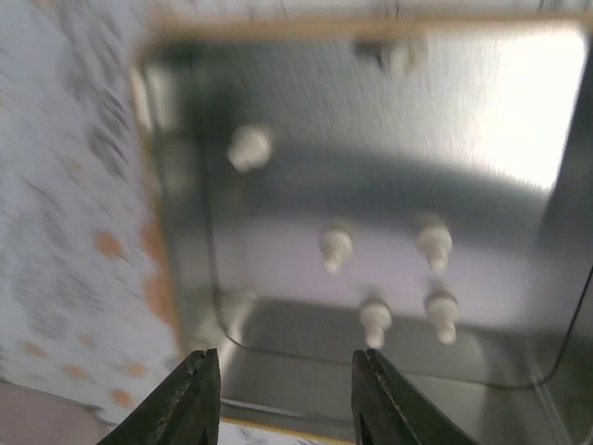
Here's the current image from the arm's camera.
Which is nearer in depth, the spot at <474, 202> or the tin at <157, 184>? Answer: the tin at <157, 184>
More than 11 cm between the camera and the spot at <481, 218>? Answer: yep
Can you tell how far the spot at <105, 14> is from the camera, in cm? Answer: roughly 18.7 cm
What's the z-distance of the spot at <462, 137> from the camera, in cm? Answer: roughly 17.7 cm
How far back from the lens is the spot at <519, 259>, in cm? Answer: roughly 19.6 cm
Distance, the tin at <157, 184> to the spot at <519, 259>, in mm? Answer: roughly 164 mm
